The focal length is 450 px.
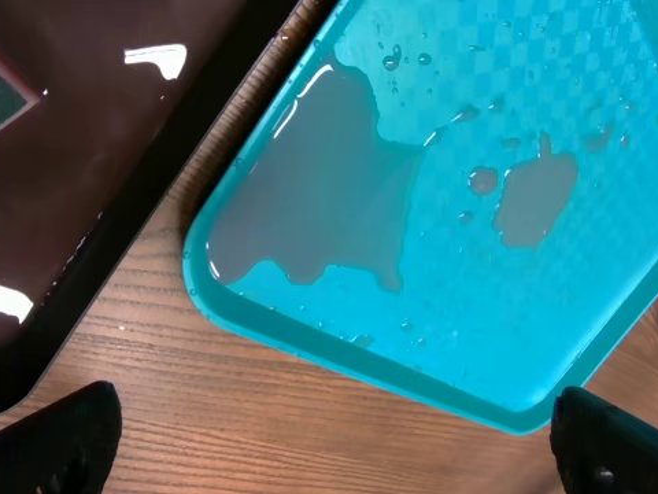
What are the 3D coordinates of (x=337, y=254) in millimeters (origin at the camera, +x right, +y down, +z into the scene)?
(5, 4, 257)

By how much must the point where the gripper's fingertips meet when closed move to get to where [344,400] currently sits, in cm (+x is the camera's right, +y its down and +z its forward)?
(1.1, 7.6, 22.4)

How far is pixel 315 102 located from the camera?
0.699ft

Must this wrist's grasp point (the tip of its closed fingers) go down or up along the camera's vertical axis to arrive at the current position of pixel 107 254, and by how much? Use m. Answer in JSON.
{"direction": "up", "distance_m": 0.031}

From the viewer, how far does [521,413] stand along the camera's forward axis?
0.428 metres

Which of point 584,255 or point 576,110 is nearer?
point 576,110

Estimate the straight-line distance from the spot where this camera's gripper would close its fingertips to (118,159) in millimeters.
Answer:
147

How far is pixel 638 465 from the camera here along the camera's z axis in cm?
6.9

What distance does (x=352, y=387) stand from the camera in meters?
0.317

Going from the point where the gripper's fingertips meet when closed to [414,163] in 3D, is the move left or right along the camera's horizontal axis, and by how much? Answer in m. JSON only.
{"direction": "right", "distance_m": 0.048}

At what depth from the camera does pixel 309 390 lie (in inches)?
11.81

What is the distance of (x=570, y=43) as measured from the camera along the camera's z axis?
10.22 inches

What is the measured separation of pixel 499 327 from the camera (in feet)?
1.160

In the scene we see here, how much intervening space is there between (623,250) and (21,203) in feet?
1.409

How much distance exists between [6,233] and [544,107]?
0.960ft

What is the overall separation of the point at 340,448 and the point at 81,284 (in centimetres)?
23.8

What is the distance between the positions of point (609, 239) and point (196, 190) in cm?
33.4

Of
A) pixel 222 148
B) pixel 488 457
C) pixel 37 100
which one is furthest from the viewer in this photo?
pixel 488 457

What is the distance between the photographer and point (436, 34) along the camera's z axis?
0.732 ft

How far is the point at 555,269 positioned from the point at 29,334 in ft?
1.151

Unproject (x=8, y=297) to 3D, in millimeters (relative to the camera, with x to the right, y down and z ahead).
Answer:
(-139, 22, 194)

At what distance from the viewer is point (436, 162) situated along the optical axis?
0.257 meters

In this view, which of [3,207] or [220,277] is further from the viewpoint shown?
[220,277]

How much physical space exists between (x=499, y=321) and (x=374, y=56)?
0.761 ft

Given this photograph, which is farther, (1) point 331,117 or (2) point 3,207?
(1) point 331,117

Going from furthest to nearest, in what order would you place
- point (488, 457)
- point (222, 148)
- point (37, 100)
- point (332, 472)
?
1. point (488, 457)
2. point (332, 472)
3. point (222, 148)
4. point (37, 100)

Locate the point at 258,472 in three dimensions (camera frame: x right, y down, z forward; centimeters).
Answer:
(-5.0, 16.1, 31.6)
